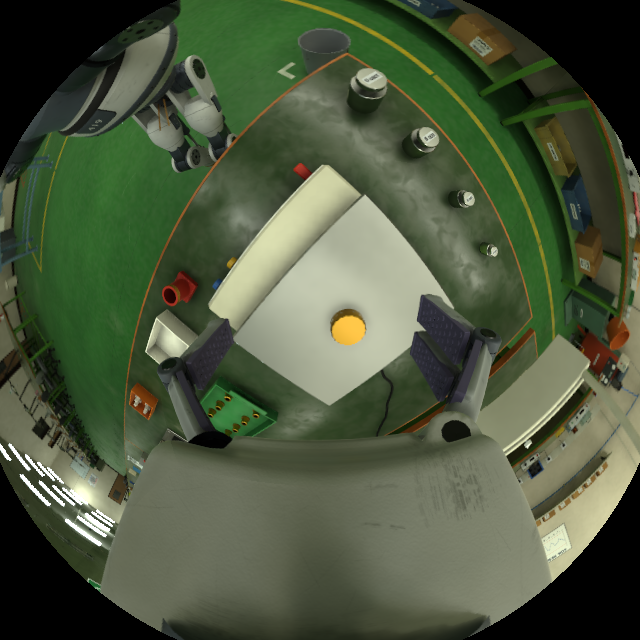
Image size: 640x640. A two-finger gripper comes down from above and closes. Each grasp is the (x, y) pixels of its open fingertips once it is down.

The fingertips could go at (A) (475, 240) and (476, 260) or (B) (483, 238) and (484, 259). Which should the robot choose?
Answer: B

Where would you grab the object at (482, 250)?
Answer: [[483, 237], [485, 260]]

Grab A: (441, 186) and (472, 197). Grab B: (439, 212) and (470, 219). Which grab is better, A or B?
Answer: A

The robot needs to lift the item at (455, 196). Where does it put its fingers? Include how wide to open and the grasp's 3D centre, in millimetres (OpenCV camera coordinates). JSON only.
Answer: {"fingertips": [[454, 184], [459, 214]], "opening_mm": 51, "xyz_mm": [222, -195, 252]}

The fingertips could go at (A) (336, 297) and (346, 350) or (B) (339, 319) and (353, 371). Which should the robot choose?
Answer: A

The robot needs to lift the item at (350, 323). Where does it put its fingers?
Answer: [[322, 330], [372, 319]]

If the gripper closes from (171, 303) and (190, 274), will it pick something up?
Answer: Yes

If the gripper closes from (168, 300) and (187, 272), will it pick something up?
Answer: Yes

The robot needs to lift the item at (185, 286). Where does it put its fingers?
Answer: [[165, 280], [193, 303]]

